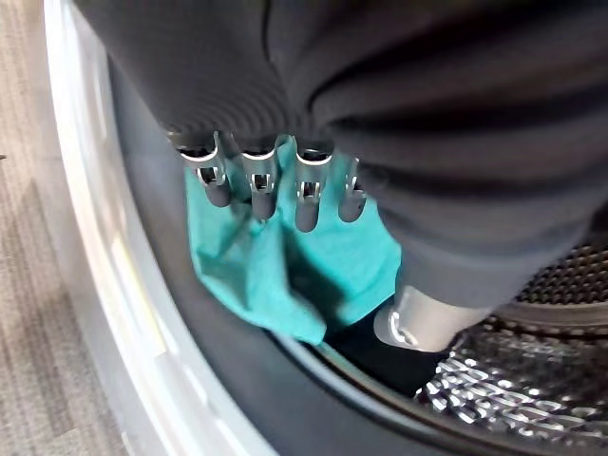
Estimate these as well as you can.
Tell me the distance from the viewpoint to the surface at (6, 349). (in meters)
0.397 m.
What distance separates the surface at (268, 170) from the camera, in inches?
5.3 in.
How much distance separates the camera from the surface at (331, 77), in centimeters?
6.2 cm.
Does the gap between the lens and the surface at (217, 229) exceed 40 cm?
No.
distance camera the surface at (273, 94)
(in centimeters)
7.8 cm.
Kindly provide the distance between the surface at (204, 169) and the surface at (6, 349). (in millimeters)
495 mm.
